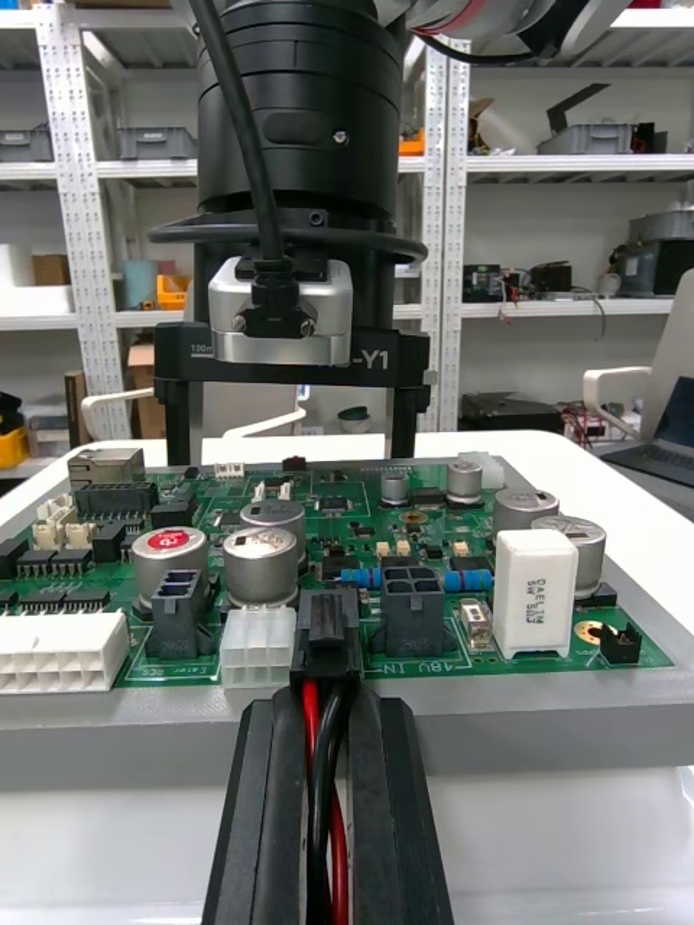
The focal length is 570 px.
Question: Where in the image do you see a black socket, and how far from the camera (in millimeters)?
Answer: (409, 599), 119 mm

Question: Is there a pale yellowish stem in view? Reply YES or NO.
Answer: NO

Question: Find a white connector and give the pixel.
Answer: (258, 649)

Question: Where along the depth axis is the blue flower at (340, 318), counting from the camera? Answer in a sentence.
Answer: I can't tell, because I don't see any blue flower.

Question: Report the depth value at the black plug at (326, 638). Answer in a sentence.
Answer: The black plug at (326, 638) is at a depth of 108 mm.

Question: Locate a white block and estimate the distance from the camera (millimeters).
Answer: (534, 593), 118 mm

